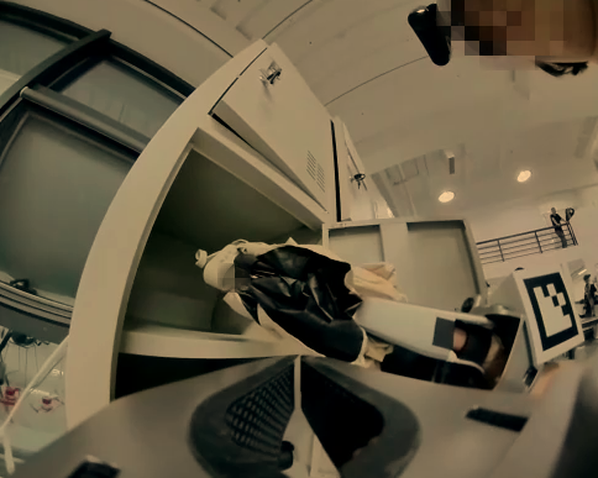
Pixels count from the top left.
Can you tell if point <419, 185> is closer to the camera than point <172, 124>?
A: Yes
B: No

B: No

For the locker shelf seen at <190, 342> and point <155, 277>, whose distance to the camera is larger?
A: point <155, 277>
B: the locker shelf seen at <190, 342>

A: point <155, 277>

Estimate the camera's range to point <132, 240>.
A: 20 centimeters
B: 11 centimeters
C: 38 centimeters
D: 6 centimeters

B: 11 centimeters

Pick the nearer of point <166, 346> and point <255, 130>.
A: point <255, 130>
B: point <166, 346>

B: point <166, 346>

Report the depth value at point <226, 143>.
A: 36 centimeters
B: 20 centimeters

B: 20 centimeters

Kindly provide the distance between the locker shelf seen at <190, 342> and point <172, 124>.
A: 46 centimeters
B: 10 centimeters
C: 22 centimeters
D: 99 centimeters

C: 22 centimeters

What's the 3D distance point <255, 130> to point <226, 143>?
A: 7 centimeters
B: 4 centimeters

B: 4 centimeters

